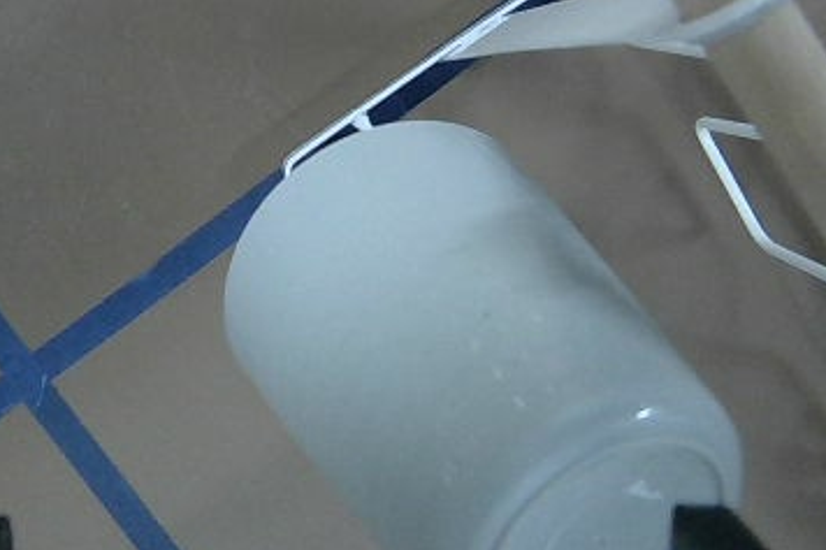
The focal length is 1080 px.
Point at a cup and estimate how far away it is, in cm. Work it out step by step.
Position in the image: (465, 367)
Edge pixels: (345, 498), (618, 279)
Size in the image = √((618 - 345)² + (498 - 279)²) = 350 px
Actual size ≈ 6.1 cm
Distance from the camera = focal length × actual size / size in the image = 1080 × 6.1 / 350 = 18.8 cm
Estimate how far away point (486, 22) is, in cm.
30.7
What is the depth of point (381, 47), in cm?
31.8
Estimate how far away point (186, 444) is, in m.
0.32
